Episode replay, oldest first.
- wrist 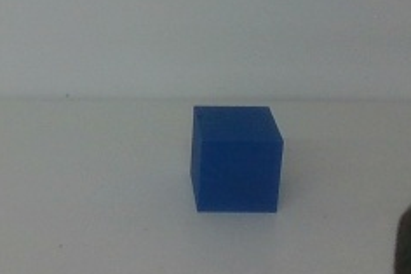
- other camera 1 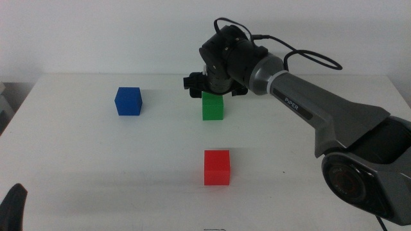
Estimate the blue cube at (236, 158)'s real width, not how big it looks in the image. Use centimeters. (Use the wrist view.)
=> 5.4 cm
